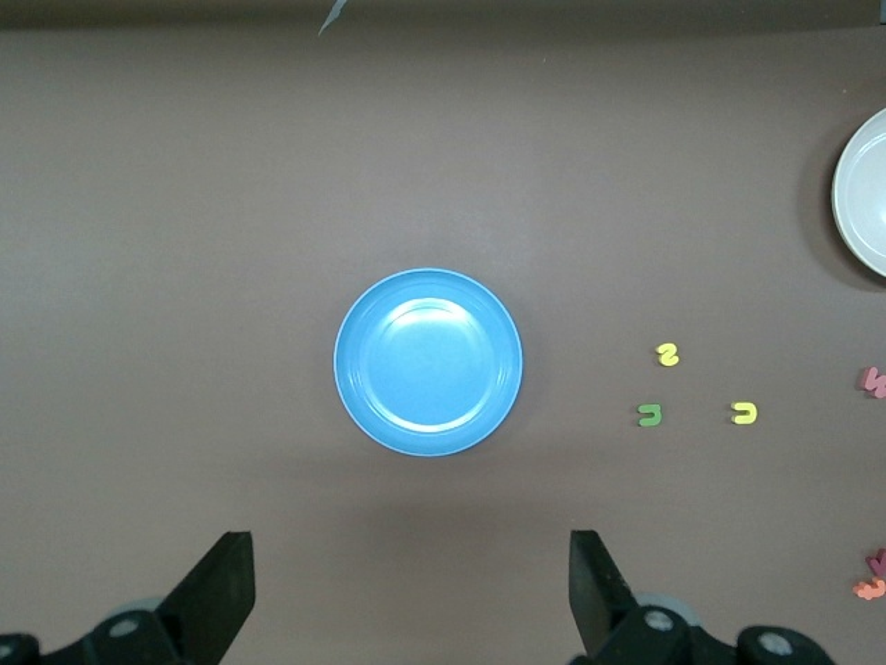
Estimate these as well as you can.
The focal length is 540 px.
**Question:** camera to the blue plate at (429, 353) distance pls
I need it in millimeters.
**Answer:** I'd estimate 580 millimeters.

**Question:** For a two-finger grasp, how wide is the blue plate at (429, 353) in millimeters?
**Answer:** My estimate is 197 millimeters.

